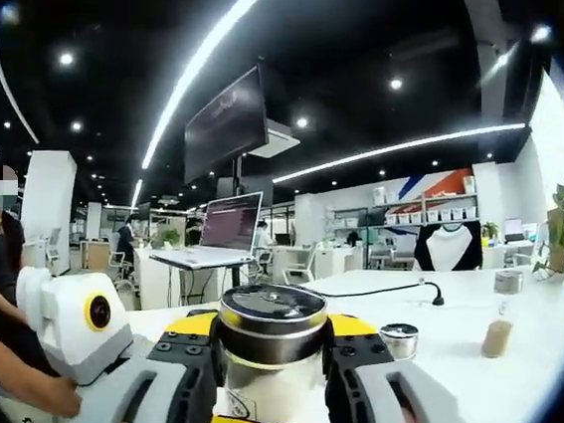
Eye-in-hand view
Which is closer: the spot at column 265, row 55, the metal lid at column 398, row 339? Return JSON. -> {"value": "metal lid at column 398, row 339"}
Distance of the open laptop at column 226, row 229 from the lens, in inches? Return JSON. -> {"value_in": 33}
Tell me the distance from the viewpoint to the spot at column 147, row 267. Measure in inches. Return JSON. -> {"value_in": 62}
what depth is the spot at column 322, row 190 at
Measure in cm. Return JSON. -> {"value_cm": 583}
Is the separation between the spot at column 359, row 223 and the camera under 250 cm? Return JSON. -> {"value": false}
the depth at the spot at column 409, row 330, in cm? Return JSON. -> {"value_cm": 15}
